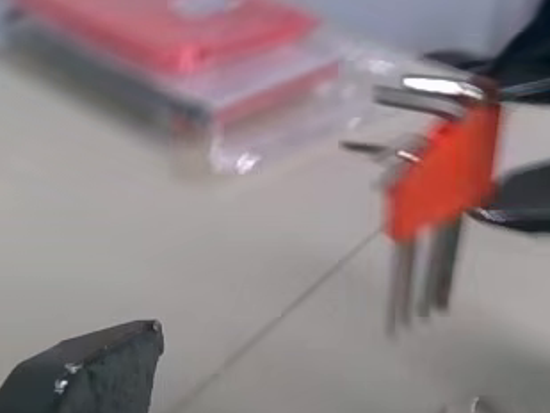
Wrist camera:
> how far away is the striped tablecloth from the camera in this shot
not in the image
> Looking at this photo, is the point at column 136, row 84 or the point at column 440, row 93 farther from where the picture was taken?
the point at column 136, row 84
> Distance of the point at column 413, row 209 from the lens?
145 mm
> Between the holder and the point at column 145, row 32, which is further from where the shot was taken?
the point at column 145, row 32
